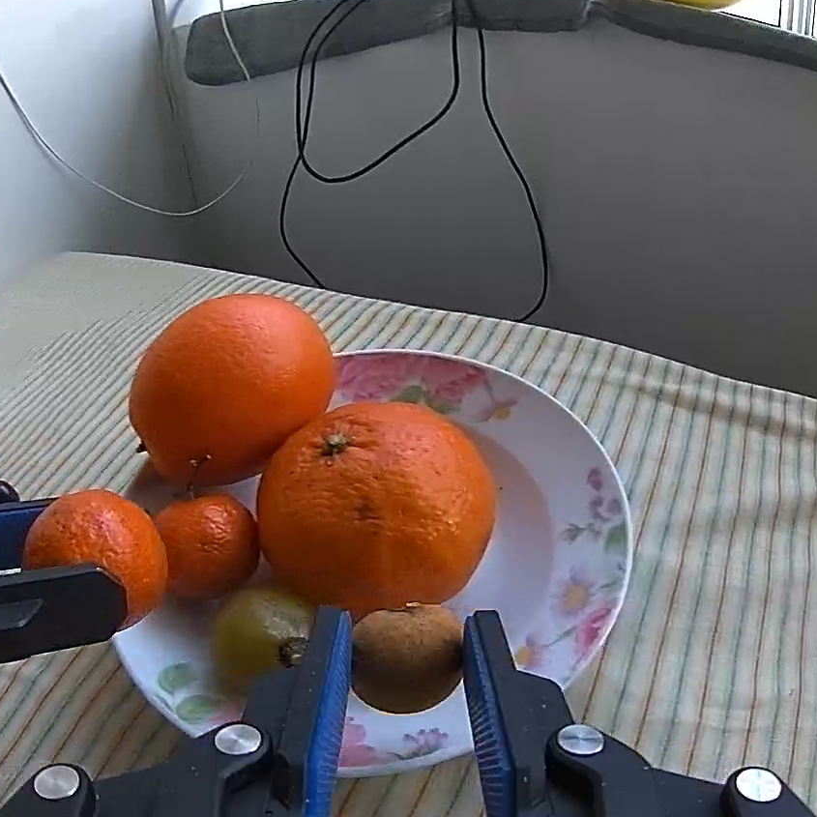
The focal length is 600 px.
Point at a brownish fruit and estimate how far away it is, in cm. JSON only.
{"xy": [407, 656], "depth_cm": 11.3}
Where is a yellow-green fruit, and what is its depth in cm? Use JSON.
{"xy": [255, 635], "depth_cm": 15.0}
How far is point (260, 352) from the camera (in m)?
0.179
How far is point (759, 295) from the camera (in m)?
0.406
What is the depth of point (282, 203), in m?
0.566
